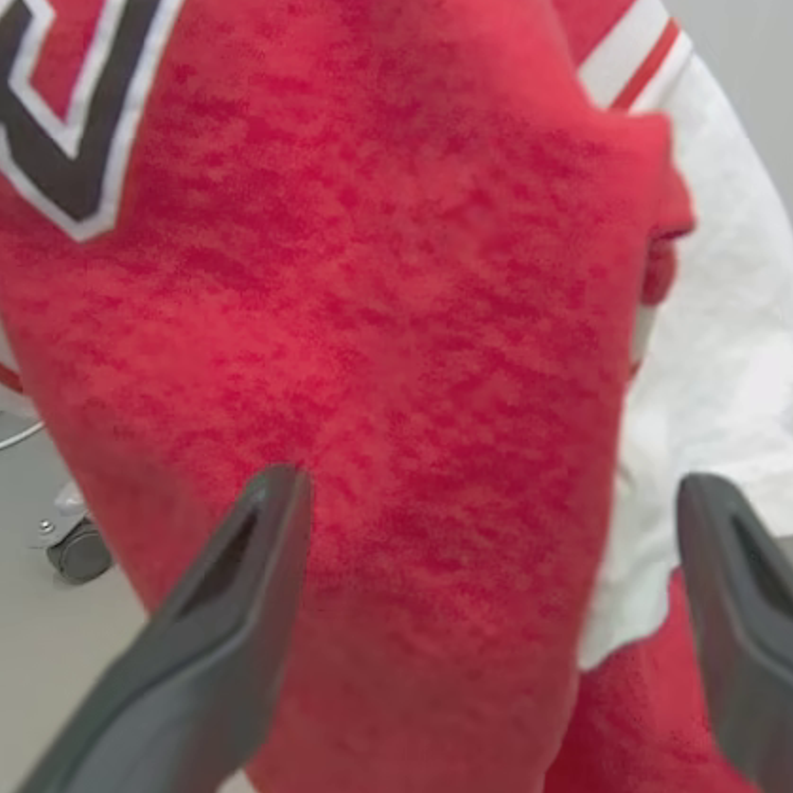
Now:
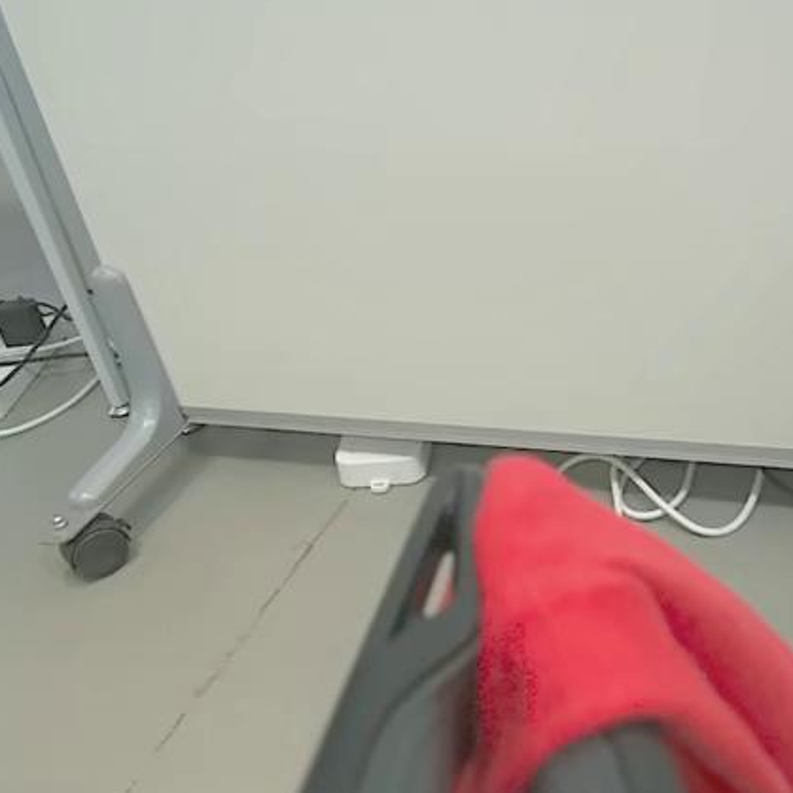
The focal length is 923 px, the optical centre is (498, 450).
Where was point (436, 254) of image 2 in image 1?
hidden
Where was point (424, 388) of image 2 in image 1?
hidden
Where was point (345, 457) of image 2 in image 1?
hidden
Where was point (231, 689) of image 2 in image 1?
hidden
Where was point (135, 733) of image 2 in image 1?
hidden
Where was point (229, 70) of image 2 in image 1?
hidden
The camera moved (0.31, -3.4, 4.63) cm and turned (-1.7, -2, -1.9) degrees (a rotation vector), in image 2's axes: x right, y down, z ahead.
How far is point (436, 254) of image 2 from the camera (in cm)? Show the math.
Same point in image 1: hidden, so can't triangulate
Depth by eye ≈ 77.8 cm
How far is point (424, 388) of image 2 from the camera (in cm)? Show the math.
Same point in image 1: hidden, so can't triangulate
Depth by eye ≈ 87.4 cm
